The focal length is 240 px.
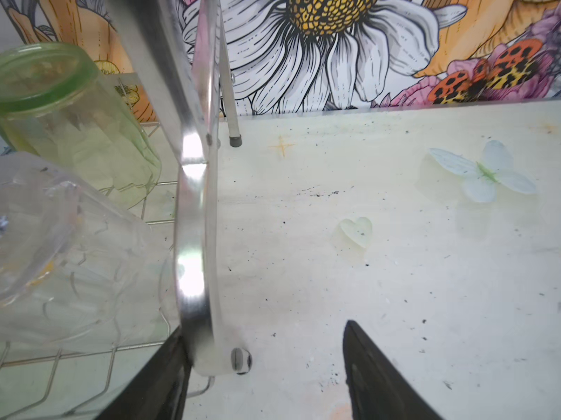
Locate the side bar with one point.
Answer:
(193, 226)

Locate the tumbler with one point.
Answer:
(61, 120)

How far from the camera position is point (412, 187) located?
285 mm

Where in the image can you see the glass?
(32,246)

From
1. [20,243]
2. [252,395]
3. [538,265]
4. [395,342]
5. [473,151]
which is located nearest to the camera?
[20,243]

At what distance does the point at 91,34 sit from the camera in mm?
244

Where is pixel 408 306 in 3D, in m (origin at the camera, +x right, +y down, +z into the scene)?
(0.114, 0.081, 0.220)

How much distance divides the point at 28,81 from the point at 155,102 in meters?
0.132

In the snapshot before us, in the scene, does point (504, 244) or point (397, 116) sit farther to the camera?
point (397, 116)

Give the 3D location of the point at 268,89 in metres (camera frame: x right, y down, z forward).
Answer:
(-0.018, -0.159, 0.327)

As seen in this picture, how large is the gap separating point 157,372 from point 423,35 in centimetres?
39.8

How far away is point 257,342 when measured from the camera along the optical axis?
199 millimetres

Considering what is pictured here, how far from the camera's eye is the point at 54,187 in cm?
9.7

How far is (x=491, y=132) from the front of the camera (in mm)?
336

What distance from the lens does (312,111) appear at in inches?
14.52

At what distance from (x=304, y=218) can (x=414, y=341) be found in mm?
137

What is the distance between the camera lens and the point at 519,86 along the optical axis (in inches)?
15.25

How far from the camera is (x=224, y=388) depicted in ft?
0.599

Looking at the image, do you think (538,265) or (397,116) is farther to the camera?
(397,116)

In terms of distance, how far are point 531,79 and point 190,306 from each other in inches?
22.07
